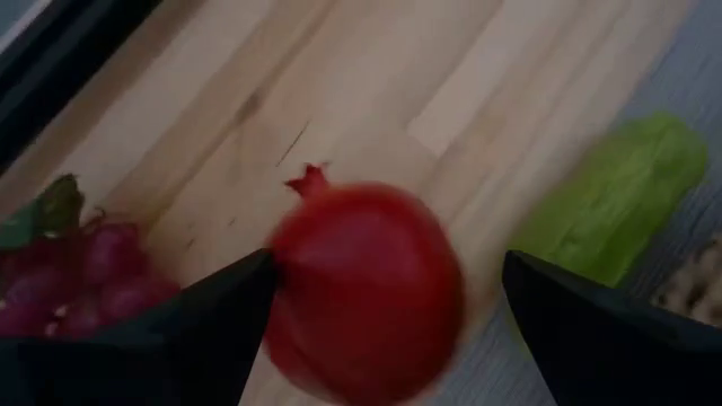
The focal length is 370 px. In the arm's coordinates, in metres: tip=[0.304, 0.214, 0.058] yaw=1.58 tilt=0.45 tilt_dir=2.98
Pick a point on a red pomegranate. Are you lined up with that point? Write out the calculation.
Red pomegranate: at (367, 287)
Where the gripper would land: (397, 270)
Gap right in the image ≈ -0.009 m
Gap up in the image ≈ -0.005 m
Image right, in the arm's axes = (cos(yaw), sin(yaw)) = (cos(1.58), sin(1.58)) = (-0.009, 1.000)
Image up, in the arm's axes = (-sin(yaw), cos(yaw)) = (-1.000, -0.009)
Move = gap right · image right + gap up · image up = -0.009 · (-0.009, 1.000) + (-0.005) · (-1.000, -0.009) = (0.005, -0.009) m
New position = tip + move = (0.304, 0.214) + (0.005, -0.009) = (0.309, 0.205) m
Length of the move = √(0.005² + (-0.009)²) = 0.010 m
Lined up (within 0.02 m)? 0.010 < 0.02, so yes
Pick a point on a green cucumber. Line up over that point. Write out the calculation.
Green cucumber: at (616, 203)
Where the gripper would land: (397, 270)
Gap right in the image ≈ 0.100 m
Gap up in the image ≈ 0.023 m
Image right, in the arm's axes = (cos(yaw), sin(yaw)) = (cos(1.58), sin(1.58)) = (-0.009, 1.000)
Image up, in the arm's axes = (-sin(yaw), cos(yaw)) = (-1.000, -0.009)
Move = gap right · image right + gap up · image up = 0.100 · (-0.009, 1.000) + 0.023 · (-1.000, -0.009) = (-0.024, 0.100) m
New position = tip + move = (0.304, 0.214) + (-0.024, 0.100) = (0.280, 0.314) m
Length of the move = √((-0.024)² + 0.100²) = 0.103 m
Lined up before the move (within 0.02 m)? 0.103 ≥ 0.02, so no
